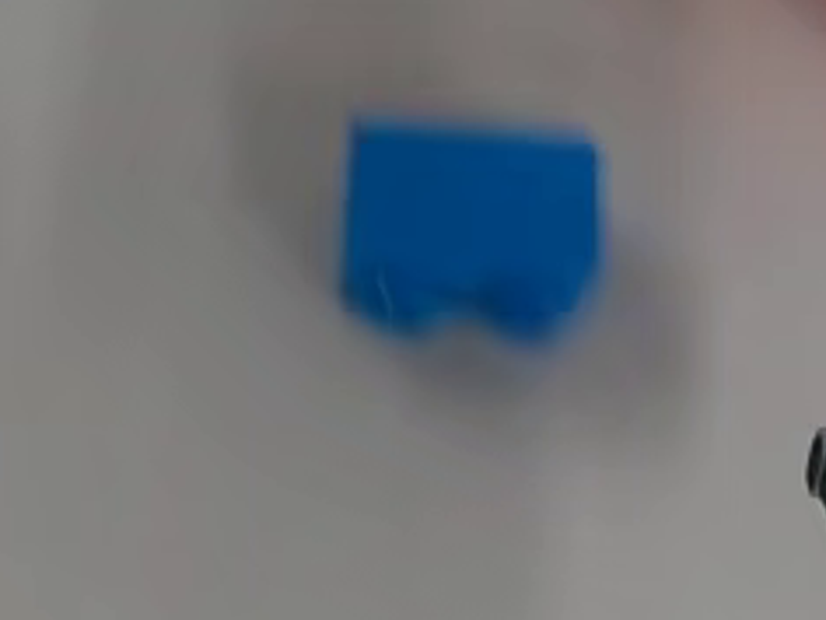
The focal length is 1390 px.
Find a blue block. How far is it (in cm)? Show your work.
Pixel: (477, 222)
Edges: (344, 221), (602, 242)
Span in the image = √((602 - 344)² + (242 - 221)²) = 259 px
Actual span ≈ 3.1 cm
Depth = focal length · actual span / span in the image = 1390 · 3.1 / 259 = 16.6 cm
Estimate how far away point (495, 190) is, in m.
0.17
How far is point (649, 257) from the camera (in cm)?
18.3
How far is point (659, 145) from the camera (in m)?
0.19
